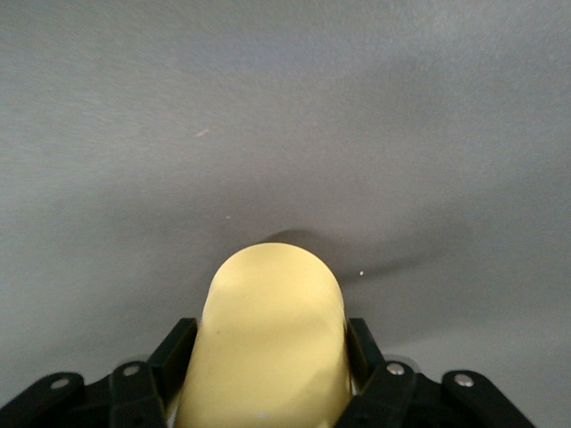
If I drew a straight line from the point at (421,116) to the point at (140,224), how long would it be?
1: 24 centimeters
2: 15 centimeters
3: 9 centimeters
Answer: 2
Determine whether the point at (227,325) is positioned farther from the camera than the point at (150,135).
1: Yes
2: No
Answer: 2
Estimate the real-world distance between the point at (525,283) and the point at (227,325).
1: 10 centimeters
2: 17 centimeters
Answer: 2
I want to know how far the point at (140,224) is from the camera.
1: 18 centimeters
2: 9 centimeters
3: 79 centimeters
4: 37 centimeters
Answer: 1
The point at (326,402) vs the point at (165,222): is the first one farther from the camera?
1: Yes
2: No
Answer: 2
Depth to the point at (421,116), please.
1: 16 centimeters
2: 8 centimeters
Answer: 1
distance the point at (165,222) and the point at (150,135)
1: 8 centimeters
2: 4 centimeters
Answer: 2
